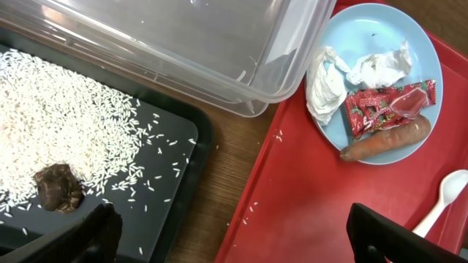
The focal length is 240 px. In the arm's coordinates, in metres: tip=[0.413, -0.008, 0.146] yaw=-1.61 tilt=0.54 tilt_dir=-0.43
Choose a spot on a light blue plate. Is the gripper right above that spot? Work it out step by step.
Light blue plate: at (361, 31)
Where the gripper would land: (202, 172)
Gap right in the picture: about 0.190 m
Gap up in the picture: about 0.164 m
Picture right, in the arm's axes = (cos(yaw), sin(yaw)) = (cos(-1.61), sin(-1.61)) = (-0.039, -0.999)
Picture up, in the arm's axes = (-sin(yaw), cos(yaw)) = (0.999, -0.039)
Move = gap right * picture right + gap up * picture up = 0.190 * (-0.039, -0.999) + 0.164 * (0.999, -0.039) = (0.156, -0.196) m
Goal = tip + move = (0.413, -0.008) + (0.156, -0.196) = (0.569, -0.204) m
Length of the move = sqrt(0.156^2 + (-0.196)^2) = 0.251 m
Lined up (within 0.02 m)? 0.251 >= 0.02, so no
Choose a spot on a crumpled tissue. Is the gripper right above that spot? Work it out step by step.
Crumpled tissue: at (325, 73)
Where the gripper would land: (202, 172)
Gap right in the picture: about 0.120 m
Gap up in the picture: about 0.098 m
Picture right, in the arm's axes = (cos(yaw), sin(yaw)) = (cos(-1.61), sin(-1.61)) = (-0.039, -0.999)
Picture up, in the arm's axes = (-sin(yaw), cos(yaw)) = (0.999, -0.039)
Move = gap right * picture right + gap up * picture up = 0.120 * (-0.039, -0.999) + 0.098 * (0.999, -0.039) = (0.093, -0.124) m
Goal = tip + move = (0.413, -0.008) + (0.093, -0.124) = (0.506, -0.132) m
Length of the move = sqrt(0.093^2 + (-0.124)^2) = 0.155 m
Lined up (within 0.02 m)? 0.155 >= 0.02, so no
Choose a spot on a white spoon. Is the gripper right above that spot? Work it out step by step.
White spoon: at (439, 204)
Where the gripper would land: (202, 172)
Gap right in the picture: about 0.300 m
Gap up in the picture: about -0.050 m
Picture right, in the arm's axes = (cos(yaw), sin(yaw)) = (cos(-1.61), sin(-1.61)) = (-0.039, -0.999)
Picture up, in the arm's axes = (-sin(yaw), cos(yaw)) = (0.999, -0.039)
Move = gap right * picture right + gap up * picture up = 0.300 * (-0.039, -0.999) + (-0.050) * (0.999, -0.039) = (-0.062, -0.298) m
Goal = tip + move = (0.413, -0.008) + (-0.062, -0.298) = (0.351, -0.306) m
Length of the move = sqrt((-0.062)^2 + (-0.298)^2) = 0.304 m
Lined up (within 0.02 m)? 0.304 >= 0.02, so no
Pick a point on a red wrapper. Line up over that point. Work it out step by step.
Red wrapper: at (387, 106)
Where the gripper would land: (202, 172)
Gap right in the picture: about 0.202 m
Gap up in the picture: about 0.069 m
Picture right, in the arm's axes = (cos(yaw), sin(yaw)) = (cos(-1.61), sin(-1.61)) = (-0.039, -0.999)
Picture up, in the arm's axes = (-sin(yaw), cos(yaw)) = (0.999, -0.039)
Move = gap right * picture right + gap up * picture up = 0.202 * (-0.039, -0.999) + 0.069 * (0.999, -0.039) = (0.061, -0.204) m
Goal = tip + move = (0.413, -0.008) + (0.061, -0.204) = (0.474, -0.212) m
Length of the move = sqrt(0.061^2 + (-0.204)^2) = 0.213 m
Lined up before moving (within 0.02 m)? 0.213 >= 0.02, so no
